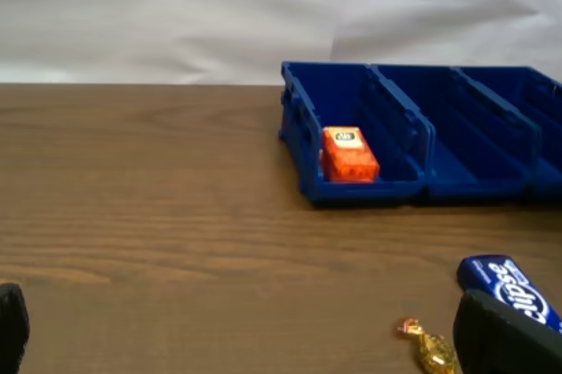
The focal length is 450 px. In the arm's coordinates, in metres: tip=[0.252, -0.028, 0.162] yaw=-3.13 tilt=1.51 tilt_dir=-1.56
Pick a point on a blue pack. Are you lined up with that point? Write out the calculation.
Blue pack: pixel (516, 295)
Where the gripper would land if lowered straight down: below the image
Gap right in the image ≈ 0.192 m
Gap up in the image ≈ 0.154 m
Image right, in the arm's axes = (cos(yaw), sin(yaw)) = (cos(-3.13), sin(-3.13)) = (-1.000, -0.012)
Image up, in the arm's axes = (-sin(yaw), cos(yaw)) = (0.012, -1.000)
Move = gap right * image right + gap up * image up = 0.192 * (-1.000, -0.012) + 0.154 * (0.012, -1.000) = (-0.190, -0.156) m
New position = tip + move = (0.252, -0.028) + (-0.190, -0.156) = (0.062, -0.184) m
Length of the move = sqrt((-0.190)^2 + (-0.156)^2) = 0.246 m
Lined up (within 0.02 m)? 0.246 >= 0.02, so no
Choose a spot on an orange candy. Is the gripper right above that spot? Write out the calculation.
Orange candy: pixel (348, 155)
Where the gripper would land if lowered straight down: below the image
Gap right in the image ≈ 0.095 m
Gap up in the image ≈ 0.283 m
Image right, in the arm's axes = (cos(yaw), sin(yaw)) = (cos(-3.13), sin(-3.13)) = (-1.000, -0.012)
Image up, in the arm's axes = (-sin(yaw), cos(yaw)) = (0.012, -1.000)
Move = gap right * image right + gap up * image up = 0.095 * (-1.000, -0.012) + 0.283 * (0.012, -1.000) = (-0.092, -0.284) m
New position = tip + move = (0.252, -0.028) + (-0.092, -0.284) = (0.160, -0.312) m
Length of the move = sqrt((-0.092)^2 + (-0.284)^2) = 0.299 m
Lined up (within 0.02 m)? 0.299 >= 0.02, so no
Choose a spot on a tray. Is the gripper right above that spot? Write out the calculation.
Tray: pixel (488, 185)
Where the gripper would land if lowered straight down: below the image
Gap right in the image ≈ 0.223 m
Gap up in the image ≈ 0.276 m
Image right, in the arm's axes = (cos(yaw), sin(yaw)) = (cos(-3.13), sin(-3.13)) = (-1.000, -0.012)
Image up, in the arm's axes = (-sin(yaw), cos(yaw)) = (0.012, -1.000)
Move = gap right * image right + gap up * image up = 0.223 * (-1.000, -0.012) + 0.276 * (0.012, -1.000) = (-0.220, -0.279) m
New position = tip + move = (0.252, -0.028) + (-0.220, -0.279) = (0.032, -0.307) m
Length of the move = sqrt((-0.220)^2 + (-0.279)^2) = 0.355 m
Lined up (within 0.02 m)? 0.355 >= 0.02, so no
